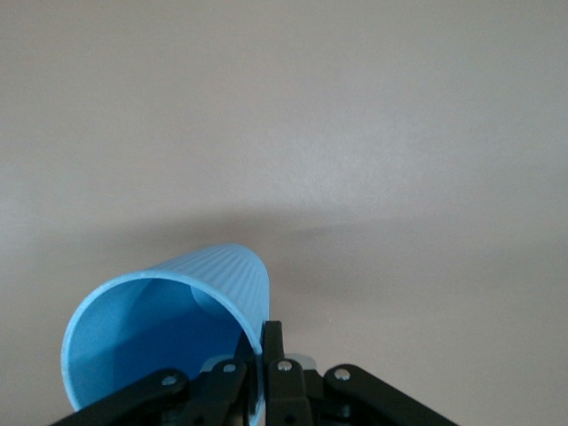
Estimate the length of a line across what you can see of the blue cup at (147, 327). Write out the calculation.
Real span: about 7.5 cm
Endpoints: (69, 323), (261, 335)
Span in pixels = sqrt((261 - 69)^2 + (335 - 323)^2) = 192 px
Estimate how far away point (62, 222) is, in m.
0.30
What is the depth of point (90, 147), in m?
0.30
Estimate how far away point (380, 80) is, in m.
0.29
